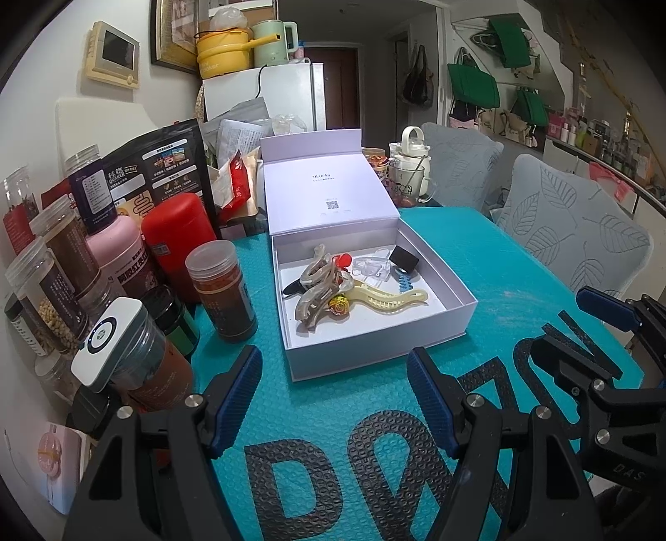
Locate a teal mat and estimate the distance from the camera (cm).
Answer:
(478,266), 39.5 cm

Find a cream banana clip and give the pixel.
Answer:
(386,298)

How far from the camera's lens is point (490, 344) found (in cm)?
27.6

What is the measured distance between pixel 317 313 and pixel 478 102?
2024 mm

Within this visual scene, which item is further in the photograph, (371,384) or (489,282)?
(489,282)

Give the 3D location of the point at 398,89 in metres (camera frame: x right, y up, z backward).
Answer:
(0.803, 2.279, -2.326)

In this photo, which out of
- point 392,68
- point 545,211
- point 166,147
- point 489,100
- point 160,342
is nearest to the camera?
point 160,342

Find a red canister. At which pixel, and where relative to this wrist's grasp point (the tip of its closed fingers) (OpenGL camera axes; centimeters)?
(179,237), offset (-20.0, 9.3, -16.0)

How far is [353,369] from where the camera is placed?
0.880 ft

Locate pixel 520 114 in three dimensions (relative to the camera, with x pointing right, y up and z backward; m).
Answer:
(1.712, 1.512, -1.441)

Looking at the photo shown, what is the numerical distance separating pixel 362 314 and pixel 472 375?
0.160m

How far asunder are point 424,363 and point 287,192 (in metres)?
0.409

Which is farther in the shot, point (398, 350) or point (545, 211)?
point (545, 211)

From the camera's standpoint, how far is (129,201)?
293 millimetres

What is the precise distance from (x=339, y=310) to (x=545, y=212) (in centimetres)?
57.4

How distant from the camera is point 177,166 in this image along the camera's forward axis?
1.113 ft

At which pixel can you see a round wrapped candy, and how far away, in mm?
(338, 308), 315 mm

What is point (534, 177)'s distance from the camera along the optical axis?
45.8cm

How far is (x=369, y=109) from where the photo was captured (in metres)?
3.043

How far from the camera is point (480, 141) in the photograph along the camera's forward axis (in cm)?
69.0

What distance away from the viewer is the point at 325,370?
0.847ft

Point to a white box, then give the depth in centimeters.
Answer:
(433, 333), 26.7 centimeters
